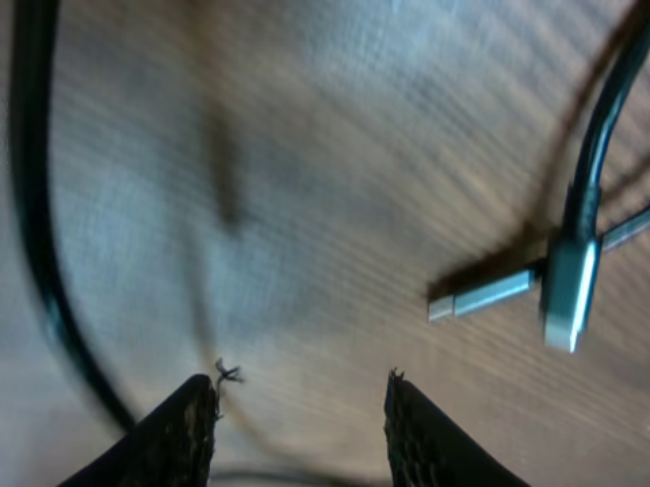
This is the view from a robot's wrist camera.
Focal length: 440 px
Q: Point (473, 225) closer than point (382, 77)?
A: No.
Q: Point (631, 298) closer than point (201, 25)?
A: No.
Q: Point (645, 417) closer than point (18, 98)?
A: No.
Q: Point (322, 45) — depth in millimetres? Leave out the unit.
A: 91
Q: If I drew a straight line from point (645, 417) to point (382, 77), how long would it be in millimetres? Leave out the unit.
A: 182
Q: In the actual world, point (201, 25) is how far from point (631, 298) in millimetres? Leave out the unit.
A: 148
